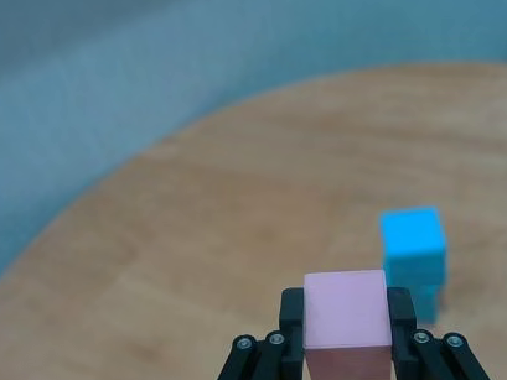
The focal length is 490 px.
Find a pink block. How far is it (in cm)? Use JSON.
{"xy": [347, 315], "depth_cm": 16.7}
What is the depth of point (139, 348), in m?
0.292
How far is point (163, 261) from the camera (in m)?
0.350
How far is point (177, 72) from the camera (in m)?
0.488
